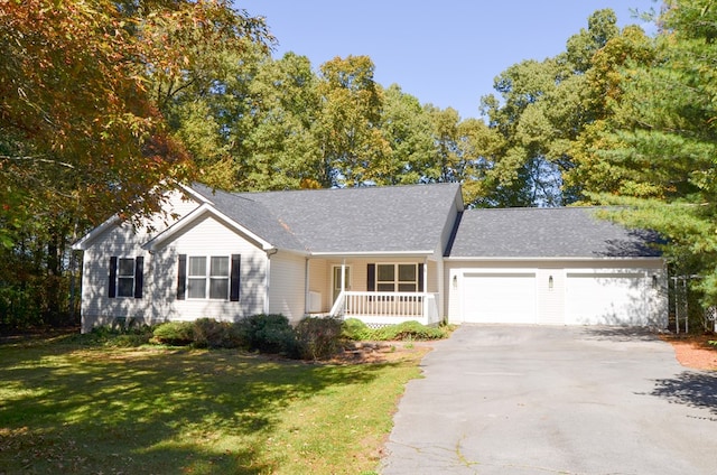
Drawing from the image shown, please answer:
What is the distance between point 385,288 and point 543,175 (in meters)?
22.4

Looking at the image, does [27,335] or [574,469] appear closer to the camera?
[574,469]

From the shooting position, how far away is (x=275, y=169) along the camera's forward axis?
3781 cm

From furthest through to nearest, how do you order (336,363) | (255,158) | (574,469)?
(255,158), (336,363), (574,469)

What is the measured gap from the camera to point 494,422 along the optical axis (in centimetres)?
796

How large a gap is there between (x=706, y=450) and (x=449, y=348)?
9.76 metres

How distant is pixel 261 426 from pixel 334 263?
1620 cm

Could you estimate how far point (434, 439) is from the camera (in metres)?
7.19

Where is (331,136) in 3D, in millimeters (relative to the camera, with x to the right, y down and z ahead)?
(-1804, -6664, 37469)

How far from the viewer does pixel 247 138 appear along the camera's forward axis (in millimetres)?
37844

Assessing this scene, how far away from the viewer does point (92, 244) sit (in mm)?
21375

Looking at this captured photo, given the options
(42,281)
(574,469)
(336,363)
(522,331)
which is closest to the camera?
(574,469)

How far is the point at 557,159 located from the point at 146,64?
3358 centimetres

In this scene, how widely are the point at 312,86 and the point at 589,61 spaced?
63.6ft

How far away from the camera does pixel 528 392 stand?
10.0m

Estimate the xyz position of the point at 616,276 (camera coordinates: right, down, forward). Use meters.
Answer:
(9.82, 1.47, 21.69)

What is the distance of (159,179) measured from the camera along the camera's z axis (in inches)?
332

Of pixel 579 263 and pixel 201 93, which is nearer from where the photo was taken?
pixel 579 263

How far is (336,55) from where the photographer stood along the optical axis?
1610 inches

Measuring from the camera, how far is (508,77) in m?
40.6

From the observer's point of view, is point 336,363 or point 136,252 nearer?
point 336,363

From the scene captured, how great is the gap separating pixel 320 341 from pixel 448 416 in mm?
7119

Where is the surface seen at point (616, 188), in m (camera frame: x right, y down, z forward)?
(13.12, -2.48, 28.97)
